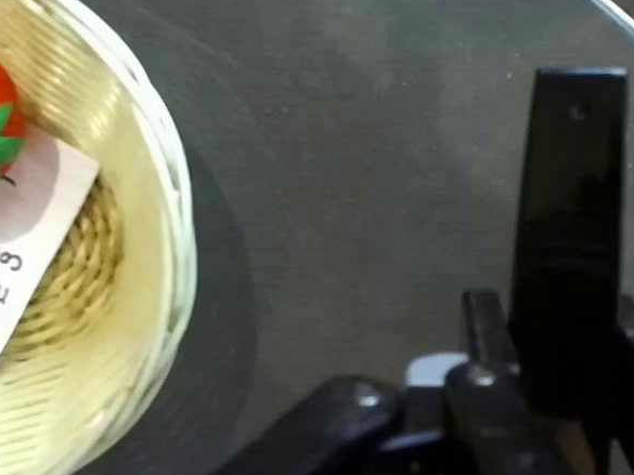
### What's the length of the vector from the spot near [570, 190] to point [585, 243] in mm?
11 mm

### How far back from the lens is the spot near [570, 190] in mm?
154 mm

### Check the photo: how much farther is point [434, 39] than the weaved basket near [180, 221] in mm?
32 mm

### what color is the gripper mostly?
black

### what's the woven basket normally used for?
holding food or small items

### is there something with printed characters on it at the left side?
yes, there is

